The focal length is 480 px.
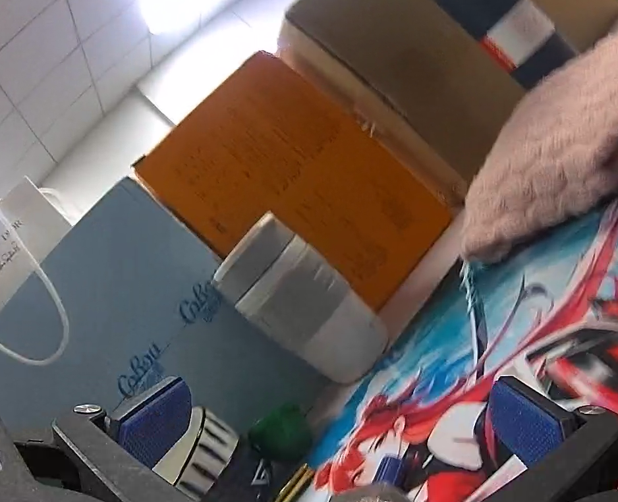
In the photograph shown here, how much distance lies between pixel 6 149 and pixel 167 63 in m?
1.669

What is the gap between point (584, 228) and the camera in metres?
0.262

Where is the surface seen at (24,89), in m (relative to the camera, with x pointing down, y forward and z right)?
(-1.002, 2.578, -1.769)

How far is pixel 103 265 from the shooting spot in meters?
0.415

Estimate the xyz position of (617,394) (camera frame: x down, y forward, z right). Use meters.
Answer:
(0.053, 0.153, 0.115)

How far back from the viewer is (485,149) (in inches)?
18.70

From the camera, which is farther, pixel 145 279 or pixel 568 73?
pixel 145 279

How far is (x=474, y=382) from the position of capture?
249 millimetres

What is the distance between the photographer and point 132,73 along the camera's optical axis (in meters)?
3.677

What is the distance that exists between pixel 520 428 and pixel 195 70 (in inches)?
171.38

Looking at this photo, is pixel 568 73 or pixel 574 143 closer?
pixel 574 143

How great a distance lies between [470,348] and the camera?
0.920ft

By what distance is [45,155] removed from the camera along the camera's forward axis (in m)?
3.436

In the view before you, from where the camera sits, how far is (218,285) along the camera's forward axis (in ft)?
1.302

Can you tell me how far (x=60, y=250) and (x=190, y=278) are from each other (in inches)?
4.91

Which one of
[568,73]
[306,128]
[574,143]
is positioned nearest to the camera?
[574,143]

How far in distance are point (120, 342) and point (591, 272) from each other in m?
0.364

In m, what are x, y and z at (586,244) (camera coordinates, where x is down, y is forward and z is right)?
(-0.004, 0.247, 0.156)

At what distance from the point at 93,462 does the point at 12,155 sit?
11.969 feet

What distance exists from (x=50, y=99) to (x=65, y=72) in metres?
0.224

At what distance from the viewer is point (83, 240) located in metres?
0.414

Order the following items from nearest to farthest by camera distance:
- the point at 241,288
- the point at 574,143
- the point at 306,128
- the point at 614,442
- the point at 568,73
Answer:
the point at 614,442, the point at 574,143, the point at 568,73, the point at 241,288, the point at 306,128
